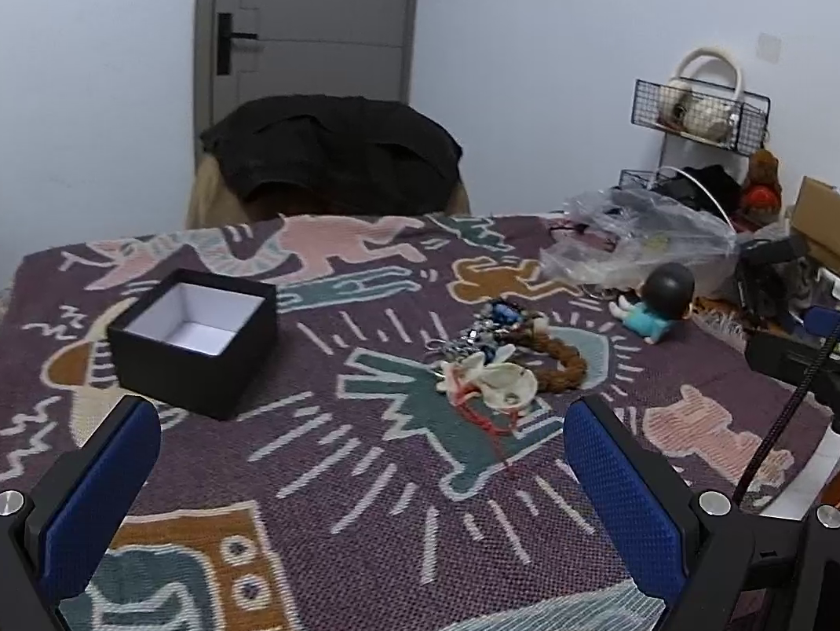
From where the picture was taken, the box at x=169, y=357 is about 0.328 meters away.
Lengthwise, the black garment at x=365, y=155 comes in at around 0.484 meters.
